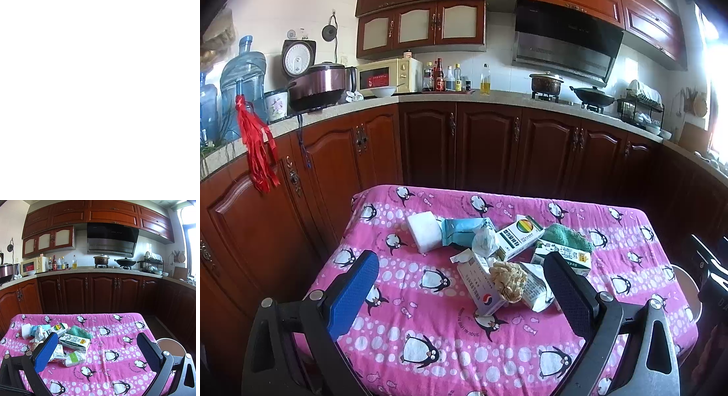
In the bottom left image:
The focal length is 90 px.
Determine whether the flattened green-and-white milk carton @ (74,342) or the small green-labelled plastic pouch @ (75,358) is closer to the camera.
The small green-labelled plastic pouch
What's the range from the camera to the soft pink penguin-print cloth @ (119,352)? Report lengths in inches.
Approximately 12.3in
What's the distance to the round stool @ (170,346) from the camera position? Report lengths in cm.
Approximately 42.1cm
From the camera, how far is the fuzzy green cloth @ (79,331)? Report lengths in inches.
Approximately 14.5in
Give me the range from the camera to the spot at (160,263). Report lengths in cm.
Approximately 154.3cm
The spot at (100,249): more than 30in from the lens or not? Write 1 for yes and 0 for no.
1
